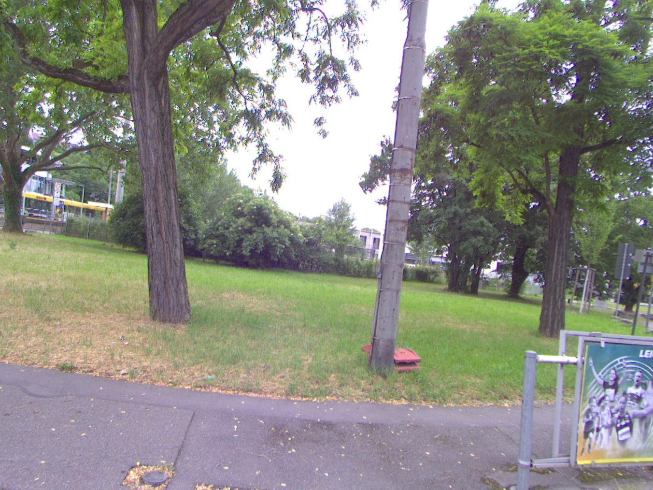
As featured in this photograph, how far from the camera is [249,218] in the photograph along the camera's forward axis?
78.3 ft

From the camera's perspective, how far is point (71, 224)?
112 feet

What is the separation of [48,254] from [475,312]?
44.9ft

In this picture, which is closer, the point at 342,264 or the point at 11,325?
the point at 11,325

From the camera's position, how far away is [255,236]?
77.2 feet

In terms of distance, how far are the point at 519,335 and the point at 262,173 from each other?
6.93m

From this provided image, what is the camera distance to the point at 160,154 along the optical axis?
6.67 m

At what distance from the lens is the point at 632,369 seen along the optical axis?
148 inches

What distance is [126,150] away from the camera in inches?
886

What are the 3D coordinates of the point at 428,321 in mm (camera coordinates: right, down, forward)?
(2360, 1716, 11253)

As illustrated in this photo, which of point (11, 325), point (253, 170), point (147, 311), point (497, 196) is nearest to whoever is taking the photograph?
point (11, 325)

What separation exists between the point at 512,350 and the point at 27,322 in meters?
7.58

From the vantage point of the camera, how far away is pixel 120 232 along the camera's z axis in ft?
82.6

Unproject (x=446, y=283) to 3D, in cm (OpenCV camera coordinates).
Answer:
(874, 273, 3556)

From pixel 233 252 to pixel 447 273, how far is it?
1801 centimetres

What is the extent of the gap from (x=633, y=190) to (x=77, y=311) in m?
10.3

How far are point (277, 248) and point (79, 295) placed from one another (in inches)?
611

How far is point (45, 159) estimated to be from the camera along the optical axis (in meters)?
24.9

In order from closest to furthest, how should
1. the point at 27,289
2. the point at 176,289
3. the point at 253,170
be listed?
the point at 176,289, the point at 27,289, the point at 253,170

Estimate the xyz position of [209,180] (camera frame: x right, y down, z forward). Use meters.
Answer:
(-7.16, -3.76, 29.00)

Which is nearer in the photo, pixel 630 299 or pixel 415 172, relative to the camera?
pixel 415 172

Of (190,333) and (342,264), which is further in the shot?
(342,264)

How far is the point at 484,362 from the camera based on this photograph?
22.8 ft
